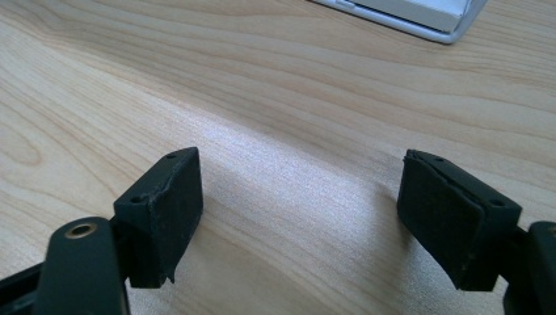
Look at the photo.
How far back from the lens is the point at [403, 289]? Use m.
0.09 m
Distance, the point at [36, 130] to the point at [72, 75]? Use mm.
31 mm
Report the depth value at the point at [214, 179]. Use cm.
11 cm
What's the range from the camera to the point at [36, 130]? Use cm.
12 cm
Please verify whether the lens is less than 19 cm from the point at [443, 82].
yes
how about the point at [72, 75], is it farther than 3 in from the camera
yes
